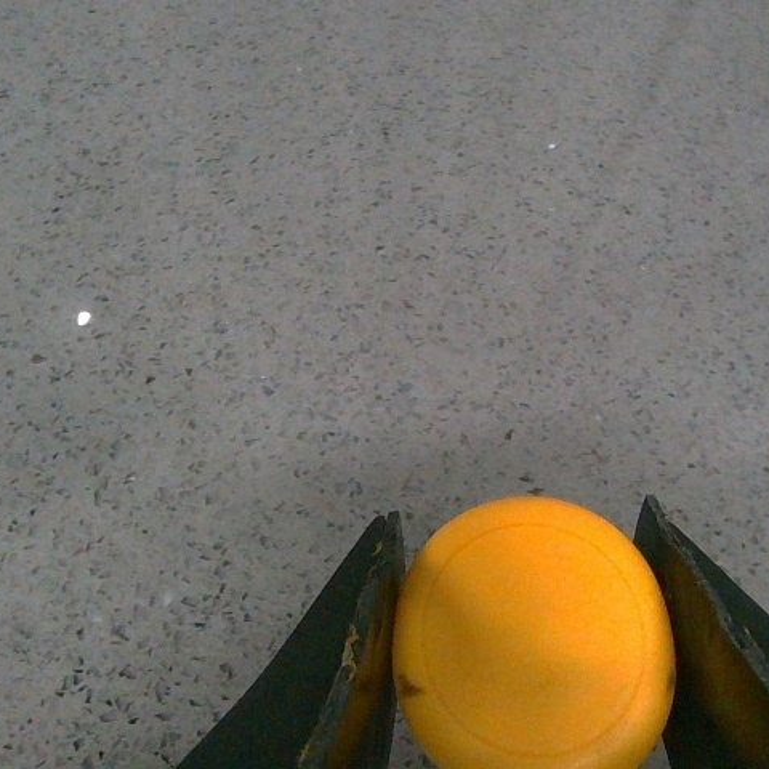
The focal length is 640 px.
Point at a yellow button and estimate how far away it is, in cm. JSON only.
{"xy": [534, 644], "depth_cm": 7.6}
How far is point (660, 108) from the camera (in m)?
0.269
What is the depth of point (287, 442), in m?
0.170
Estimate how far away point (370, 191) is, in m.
0.221
